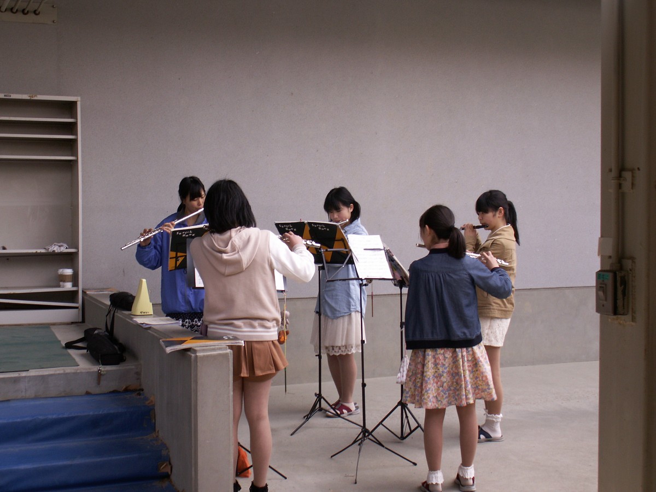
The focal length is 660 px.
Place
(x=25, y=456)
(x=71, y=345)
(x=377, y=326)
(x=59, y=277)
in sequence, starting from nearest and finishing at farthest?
1. (x=25, y=456)
2. (x=71, y=345)
3. (x=59, y=277)
4. (x=377, y=326)

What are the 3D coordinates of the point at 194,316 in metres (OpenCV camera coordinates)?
(-0.74, 0.39, 3.65)

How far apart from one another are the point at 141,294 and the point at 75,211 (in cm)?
145

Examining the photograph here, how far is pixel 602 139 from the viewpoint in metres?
2.29

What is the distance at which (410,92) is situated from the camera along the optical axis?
569 centimetres

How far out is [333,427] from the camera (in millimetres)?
4102

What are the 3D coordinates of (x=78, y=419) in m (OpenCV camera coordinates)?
(-1.12, 0.78, 2.98)

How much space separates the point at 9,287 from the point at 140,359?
6.05ft

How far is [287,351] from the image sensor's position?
5.27m

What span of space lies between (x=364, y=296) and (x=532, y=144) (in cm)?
270

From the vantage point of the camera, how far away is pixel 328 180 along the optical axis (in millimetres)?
5441

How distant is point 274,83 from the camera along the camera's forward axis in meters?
5.30

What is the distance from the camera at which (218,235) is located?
2.65 metres

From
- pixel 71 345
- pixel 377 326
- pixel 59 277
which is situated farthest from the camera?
pixel 377 326

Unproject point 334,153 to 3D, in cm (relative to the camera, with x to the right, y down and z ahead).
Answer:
(5, -76, 546)

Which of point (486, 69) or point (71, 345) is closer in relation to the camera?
point (71, 345)

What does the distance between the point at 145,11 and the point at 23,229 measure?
6.04 ft

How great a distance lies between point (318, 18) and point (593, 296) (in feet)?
11.6

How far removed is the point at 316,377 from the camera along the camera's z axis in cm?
536

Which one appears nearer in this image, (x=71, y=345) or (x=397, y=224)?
(x=71, y=345)

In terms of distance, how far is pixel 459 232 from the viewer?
3029mm

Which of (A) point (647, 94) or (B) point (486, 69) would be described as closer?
(A) point (647, 94)

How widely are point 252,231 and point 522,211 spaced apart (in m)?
3.96
